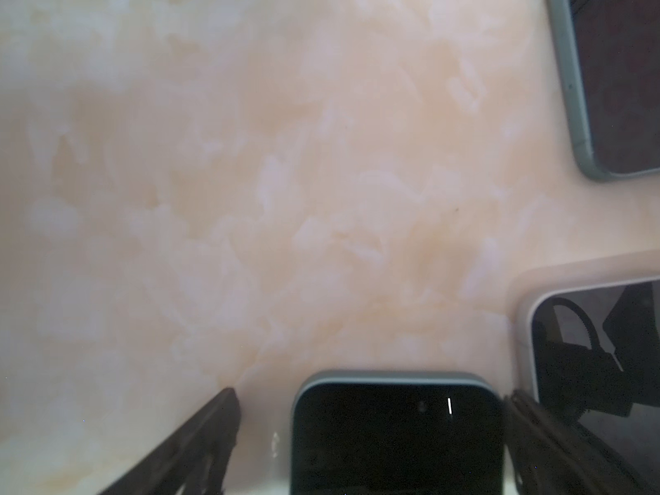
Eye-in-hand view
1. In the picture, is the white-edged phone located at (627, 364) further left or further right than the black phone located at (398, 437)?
Right
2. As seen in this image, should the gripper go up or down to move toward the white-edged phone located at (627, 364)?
Up
